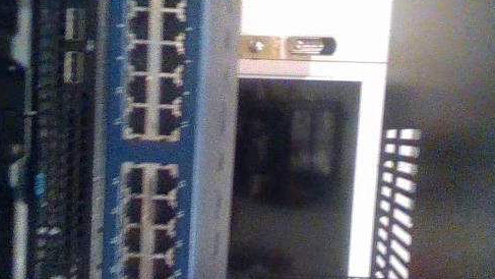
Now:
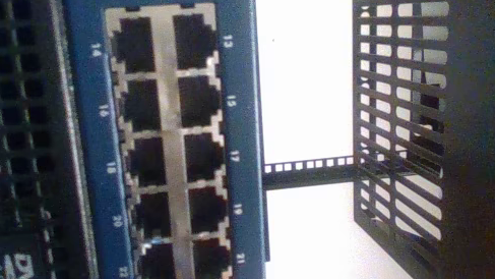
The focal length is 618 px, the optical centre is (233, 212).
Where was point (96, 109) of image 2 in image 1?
[111, 209]
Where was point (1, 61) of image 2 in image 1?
[67, 182]
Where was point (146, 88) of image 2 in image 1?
[138, 202]
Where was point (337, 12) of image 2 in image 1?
hidden
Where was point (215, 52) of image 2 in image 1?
[175, 189]
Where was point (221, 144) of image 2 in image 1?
[173, 236]
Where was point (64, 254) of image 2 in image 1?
out of view
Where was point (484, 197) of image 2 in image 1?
out of view
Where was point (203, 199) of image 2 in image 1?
[161, 265]
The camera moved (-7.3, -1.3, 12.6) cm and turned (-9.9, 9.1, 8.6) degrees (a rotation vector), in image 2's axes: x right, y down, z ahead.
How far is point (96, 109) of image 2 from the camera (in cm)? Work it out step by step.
In image 1: (111, 209)
Lens distortion: small
Without the rotation = (111, 209) rotated by (9.9, -9.1, -8.6) degrees = (-5, 126)
Shift in x = -5 - 96 = -101 px
Pixels from centre = -5 - 233 = -238 px
Depth = (focal length × move right - pixels from centre × move ahead) / shift = (618 × (-7.3) - (-238) × 12.6) / (-101) = (-4511.4 - (-2998.8)) / (-101) = -1512.6 / (-101) = 15.0 cm
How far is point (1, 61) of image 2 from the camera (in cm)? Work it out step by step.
In image 1: (67, 182)
Lens distortion: small
Without the rotation = (67, 182) rotated by (9.9, -9.1, -8.6) degrees = (-60, 103)
Shift in x = -60 - 1 = -61 px
Pixels from centre = -60 - 233 = -293 px
Depth = (focal length × move right - pixels from centre × move ahead) / shift = (618 × (-7.3) - (-293) × 12.6) / (-61) = (-4511.4 - (-3691.8)) / (-61) = -819.6 / (-61) = 13.4 cm
